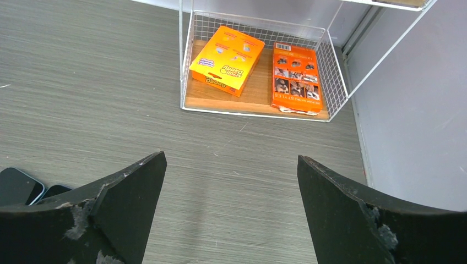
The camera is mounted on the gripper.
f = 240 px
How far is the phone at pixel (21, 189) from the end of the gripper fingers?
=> 0.351 meters
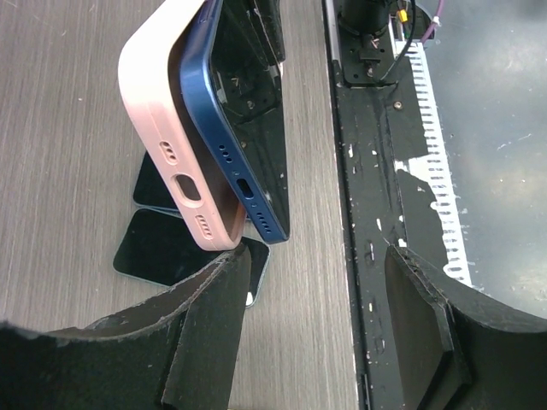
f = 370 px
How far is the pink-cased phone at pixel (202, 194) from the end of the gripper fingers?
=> 0.059 meters
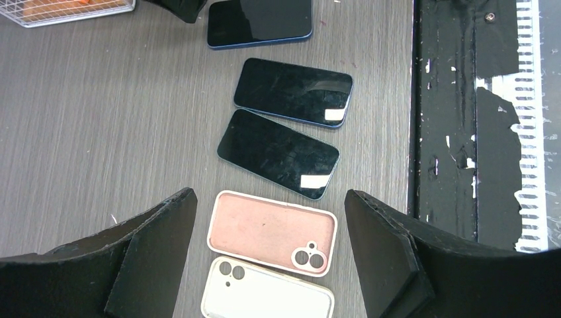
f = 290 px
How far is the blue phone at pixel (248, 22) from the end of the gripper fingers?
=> 0.321 meters
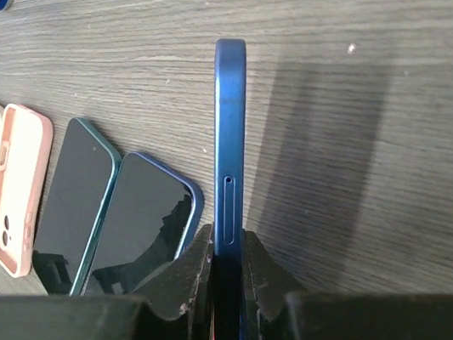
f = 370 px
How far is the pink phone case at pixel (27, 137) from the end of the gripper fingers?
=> 0.270 meters
